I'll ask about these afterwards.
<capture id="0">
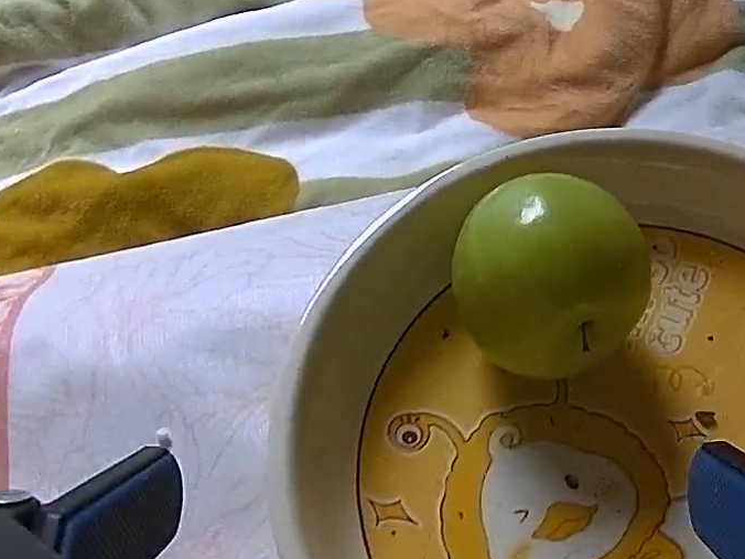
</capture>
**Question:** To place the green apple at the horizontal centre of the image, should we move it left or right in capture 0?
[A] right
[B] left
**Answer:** B

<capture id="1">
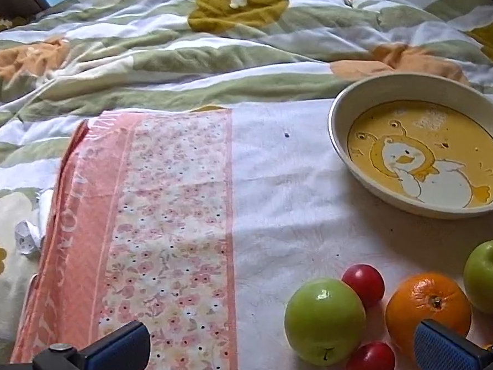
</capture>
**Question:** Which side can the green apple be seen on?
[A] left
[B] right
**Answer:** B

